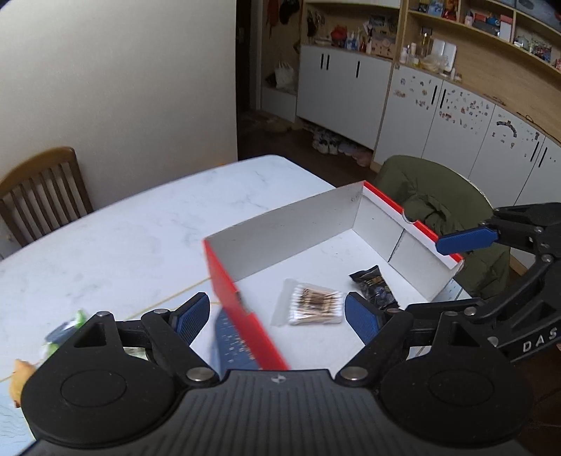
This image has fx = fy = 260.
How far is pixel (148, 283) from me, looking through this camera?
(1) 0.2 feet (2) 0.6 feet (3) 0.3 feet (4) 1.2 feet
Answer:
(4) 1.2 feet
Along the viewing direction, how far away is pixel (332, 170)?
(1) 14.8 feet (2) 6.9 feet (3) 31.4 feet
Answer:
(2) 6.9 feet
Would you say pixel (380, 158) lies more than 3 feet from where the camera is?
(1) No (2) Yes
Answer:
(2) Yes
depth from camera for pixel (372, 45)
(1) 5.6 feet (2) 3.0 feet
Answer:
(1) 5.6 feet
Farther one, pixel (160, 148) or pixel (306, 10)?
(1) pixel (306, 10) (2) pixel (160, 148)
Answer:
(1) pixel (306, 10)
Please tell me the depth of pixel (98, 115) as seen from the camera.
(1) 7.2 feet (2) 2.7 feet (3) 4.4 feet (4) 1.7 feet
Answer:
(2) 2.7 feet
What is the Euclidean distance between pixel (160, 148) and pixel (372, 45)?
(1) 6.3 feet (2) 11.7 feet
Answer:
(1) 6.3 feet
what's the real distance pixel (148, 283) to pixel (306, 10)
(1) 4.3 feet (2) 8.7 feet (3) 6.1 feet
Answer:
(2) 8.7 feet
